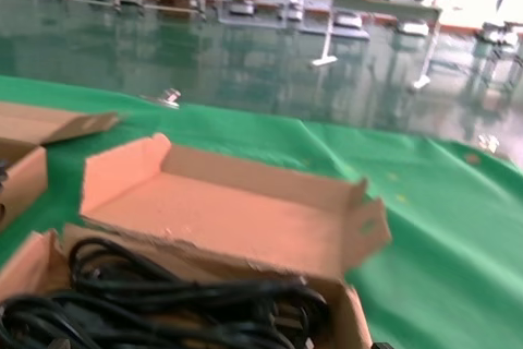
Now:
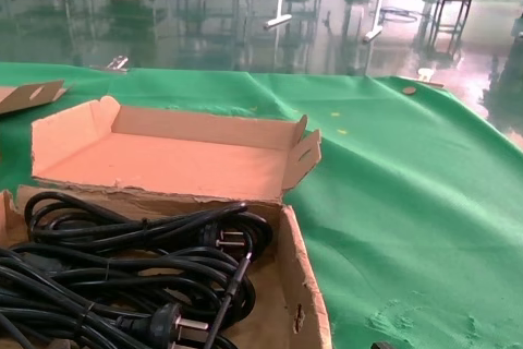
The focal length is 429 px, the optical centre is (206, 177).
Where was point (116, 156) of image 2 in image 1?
[164, 200]
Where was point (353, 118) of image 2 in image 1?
[412, 184]
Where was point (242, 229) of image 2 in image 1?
[298, 305]
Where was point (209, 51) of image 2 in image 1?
[250, 85]
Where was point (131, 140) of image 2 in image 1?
[180, 182]
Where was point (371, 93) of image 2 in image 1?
[430, 157]
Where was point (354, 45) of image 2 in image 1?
[397, 92]
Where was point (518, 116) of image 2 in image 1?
out of view
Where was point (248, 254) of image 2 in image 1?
[308, 342]
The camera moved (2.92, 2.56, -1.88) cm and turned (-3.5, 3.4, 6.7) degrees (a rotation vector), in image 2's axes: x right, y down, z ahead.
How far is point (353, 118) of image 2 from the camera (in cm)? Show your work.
In image 1: (412, 184)
Lens distortion: small
Without the rotation = (412, 184) rotated by (3.5, -3.4, -6.7) degrees = (380, 136)
Parallax in x = 380 - 353 = 27 px
Pixels from centre = 380 - 206 = 174 px
Depth = (focal length * move right - pixels from centre * move ahead) / parallax = (429 * 2.92 - 174 * (-1.88)) / 27 = (1252.68 - (-327.12)) / 27 = 1579.8 / 27 = 58.5 cm
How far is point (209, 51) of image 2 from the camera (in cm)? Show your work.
In image 1: (250, 85)
Lens distortion: small
Without the rotation = (250, 85) rotated by (3.5, -3.4, -6.7) degrees = (212, 55)
Parallax in y = 55 - 51 = 4 px, too small to triangulate
Depth by eye ≈ 283.8 cm
